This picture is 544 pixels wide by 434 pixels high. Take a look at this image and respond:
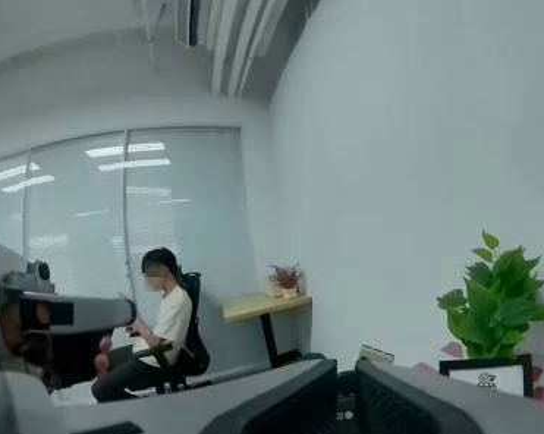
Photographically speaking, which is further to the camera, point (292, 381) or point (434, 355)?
point (434, 355)

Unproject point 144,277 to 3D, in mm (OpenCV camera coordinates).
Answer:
(-870, 372, 1450)

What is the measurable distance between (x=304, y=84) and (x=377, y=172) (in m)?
0.980

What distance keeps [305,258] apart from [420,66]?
1.242m

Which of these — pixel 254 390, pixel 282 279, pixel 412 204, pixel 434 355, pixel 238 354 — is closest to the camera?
pixel 254 390

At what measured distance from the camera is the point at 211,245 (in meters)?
1.998

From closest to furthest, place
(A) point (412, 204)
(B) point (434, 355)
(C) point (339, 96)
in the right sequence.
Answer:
1. (B) point (434, 355)
2. (A) point (412, 204)
3. (C) point (339, 96)

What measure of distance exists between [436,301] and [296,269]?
115.6 centimetres

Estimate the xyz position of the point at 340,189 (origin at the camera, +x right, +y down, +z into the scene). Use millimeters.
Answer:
(315, -134, 1014)

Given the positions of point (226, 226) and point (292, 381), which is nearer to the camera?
point (292, 381)

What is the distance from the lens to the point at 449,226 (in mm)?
467

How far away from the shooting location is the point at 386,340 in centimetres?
71.5

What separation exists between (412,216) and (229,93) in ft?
7.354

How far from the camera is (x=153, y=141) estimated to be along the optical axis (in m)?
2.065

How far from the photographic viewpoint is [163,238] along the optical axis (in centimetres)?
193.0

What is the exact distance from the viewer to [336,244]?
1077 mm

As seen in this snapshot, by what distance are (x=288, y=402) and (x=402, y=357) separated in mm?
858

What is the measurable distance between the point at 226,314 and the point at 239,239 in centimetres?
77.3

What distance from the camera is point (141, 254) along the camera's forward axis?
1.869 m

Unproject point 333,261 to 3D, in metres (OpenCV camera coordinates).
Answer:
(0.316, 0.232, 1.114)

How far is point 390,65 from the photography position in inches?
25.76

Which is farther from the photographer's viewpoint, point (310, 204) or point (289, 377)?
point (310, 204)

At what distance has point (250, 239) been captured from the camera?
207.6 centimetres
